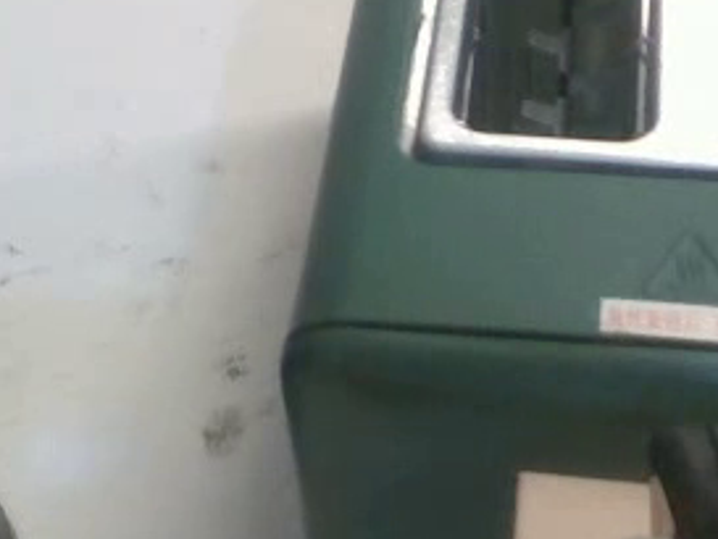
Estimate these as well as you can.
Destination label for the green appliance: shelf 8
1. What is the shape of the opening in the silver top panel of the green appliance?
The opening appears rectangular with rounded corners.
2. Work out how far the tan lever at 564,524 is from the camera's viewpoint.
Roughly 230 mm
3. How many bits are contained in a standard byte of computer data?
Eight bits
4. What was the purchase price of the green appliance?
The photo cannot show its price.
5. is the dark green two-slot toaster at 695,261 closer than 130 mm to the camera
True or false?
False
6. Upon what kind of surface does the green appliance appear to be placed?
A whitish surface with dark marks
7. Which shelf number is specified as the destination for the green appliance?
Shelf 8
